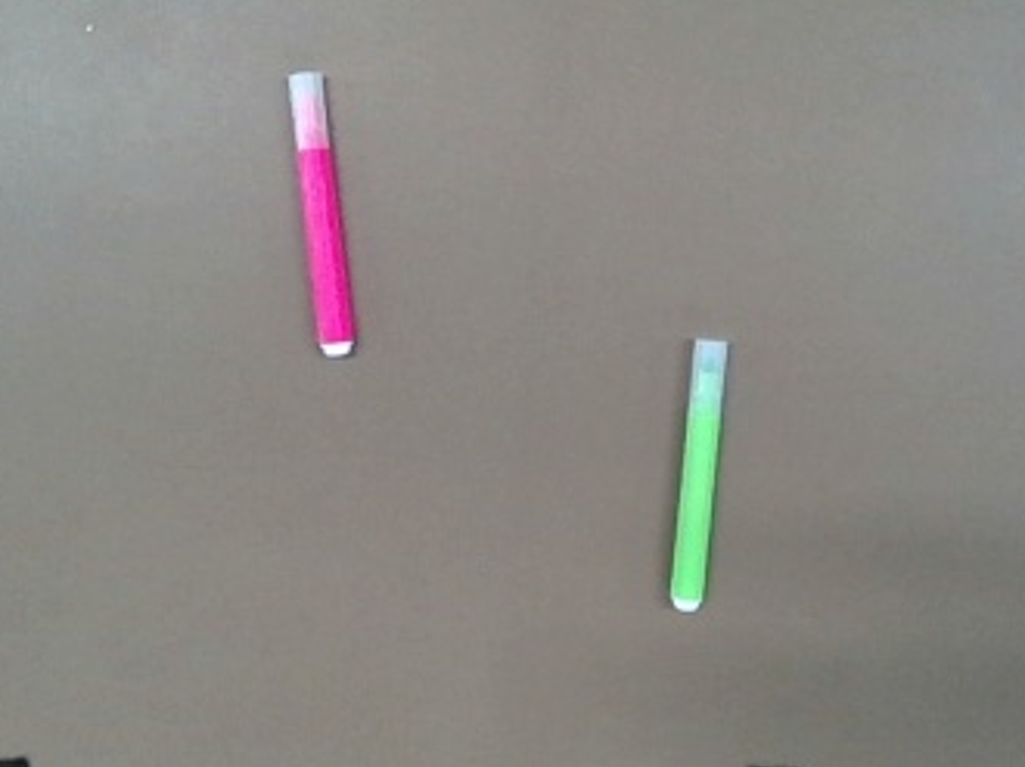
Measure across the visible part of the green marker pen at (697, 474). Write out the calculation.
Real span ≈ 13.2 cm
Edges: (685, 610), (711, 338)
Apparent span = √((711 - 685)² + (610 - 338)²) = 273 px
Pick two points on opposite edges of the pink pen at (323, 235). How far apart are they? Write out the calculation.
Real span ≈ 13.3 cm
Edges: (303, 72), (339, 355)
Apparent span = √((339 - 303)² + (355 - 72)²) = 285 px
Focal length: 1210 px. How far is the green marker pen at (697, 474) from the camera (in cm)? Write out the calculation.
Distance = focal length × real span / apparent span = 1210 × 13.2 / 273 = 58.5 cm
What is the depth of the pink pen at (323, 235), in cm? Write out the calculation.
Distance = focal length × real span / apparent span = 1210 × 13.3 / 285 = 56.5 cm
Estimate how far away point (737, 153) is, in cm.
56.5
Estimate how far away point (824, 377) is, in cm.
57.7
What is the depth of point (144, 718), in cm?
60.4
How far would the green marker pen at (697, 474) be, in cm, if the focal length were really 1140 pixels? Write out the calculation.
Distance = focal length × real span / apparent span = 1140 × 13.2 / 273 = 55.1 cm
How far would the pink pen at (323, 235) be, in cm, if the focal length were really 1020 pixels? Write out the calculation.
Distance = focal length × real span / apparent span = 1020 × 13.3 / 285 = 47.6 cm
